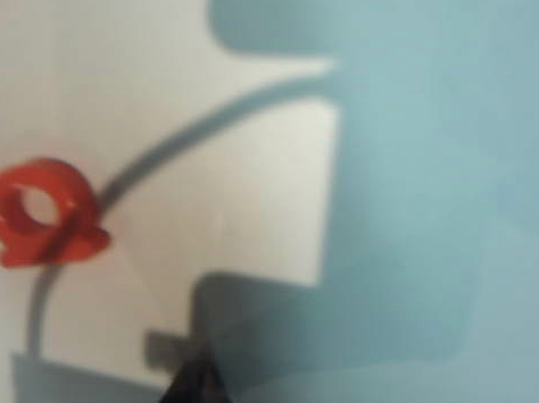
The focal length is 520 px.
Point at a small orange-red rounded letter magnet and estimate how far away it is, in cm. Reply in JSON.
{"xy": [74, 240], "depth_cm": 10.4}
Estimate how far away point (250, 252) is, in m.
0.10
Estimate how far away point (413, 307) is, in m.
0.09
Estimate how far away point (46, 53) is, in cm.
9.8
